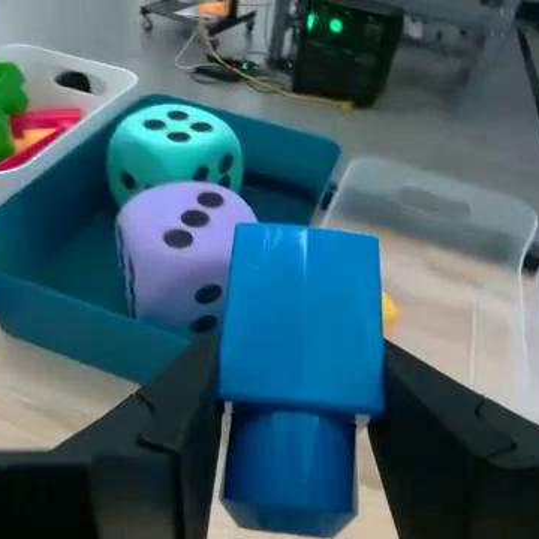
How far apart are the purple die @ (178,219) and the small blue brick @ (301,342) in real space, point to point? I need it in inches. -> It comes to 8.1 inches.
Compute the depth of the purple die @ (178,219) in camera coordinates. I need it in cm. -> The purple die @ (178,219) sits about 28.8 centimetres away.
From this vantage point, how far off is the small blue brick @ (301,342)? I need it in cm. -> That's 9.3 centimetres.
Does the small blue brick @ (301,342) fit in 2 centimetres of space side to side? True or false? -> False.
